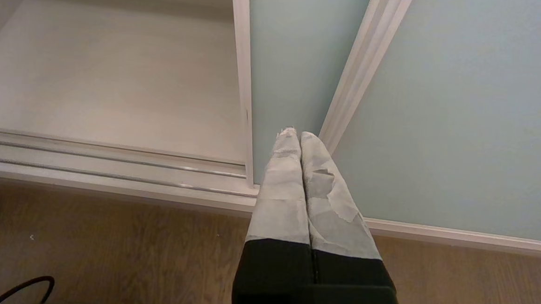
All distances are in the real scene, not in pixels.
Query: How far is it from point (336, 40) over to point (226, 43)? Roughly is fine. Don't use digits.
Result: Sixty-two centimetres.
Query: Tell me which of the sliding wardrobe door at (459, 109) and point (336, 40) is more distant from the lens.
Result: The sliding wardrobe door at (459, 109).
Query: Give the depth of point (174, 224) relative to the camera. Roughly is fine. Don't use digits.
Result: Sixty-eight centimetres.
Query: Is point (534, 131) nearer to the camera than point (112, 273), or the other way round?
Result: Point (534, 131).
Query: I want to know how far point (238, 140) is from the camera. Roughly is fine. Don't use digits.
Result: Seventy centimetres.
